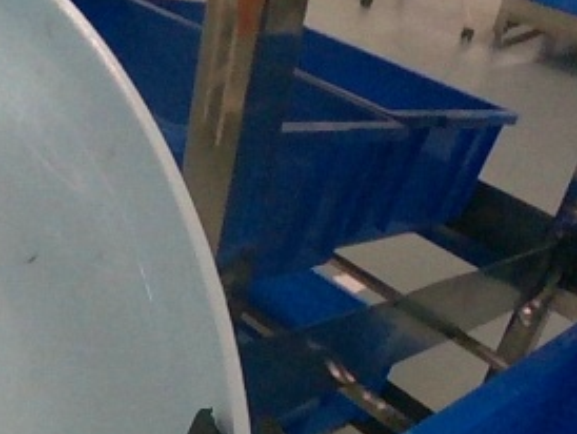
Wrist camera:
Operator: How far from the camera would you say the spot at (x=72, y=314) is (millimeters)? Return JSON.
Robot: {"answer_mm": 107}
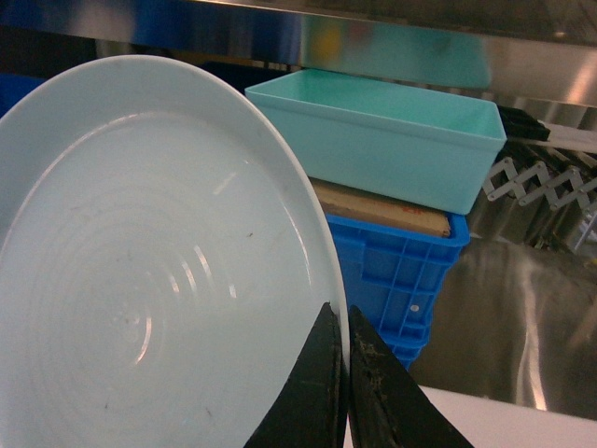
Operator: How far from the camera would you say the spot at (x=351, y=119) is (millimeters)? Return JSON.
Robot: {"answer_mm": 446}
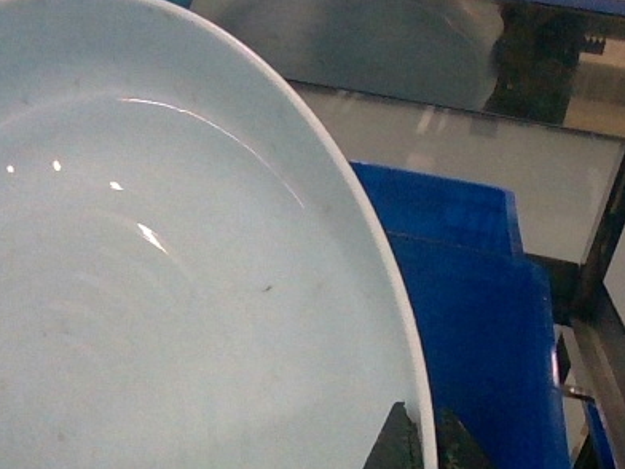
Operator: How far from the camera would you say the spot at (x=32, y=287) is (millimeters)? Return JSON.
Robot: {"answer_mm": 144}
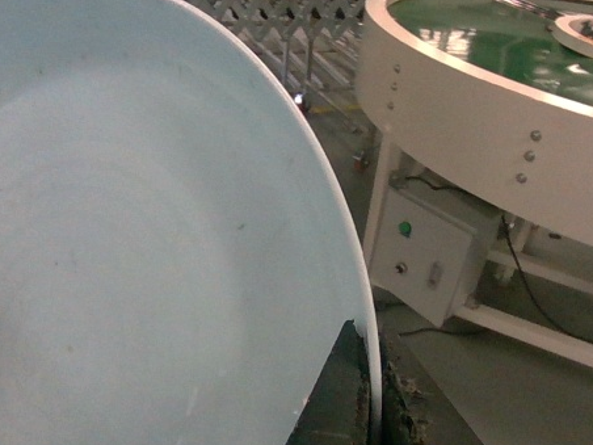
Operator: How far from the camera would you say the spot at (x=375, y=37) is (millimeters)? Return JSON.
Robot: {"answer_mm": 1316}
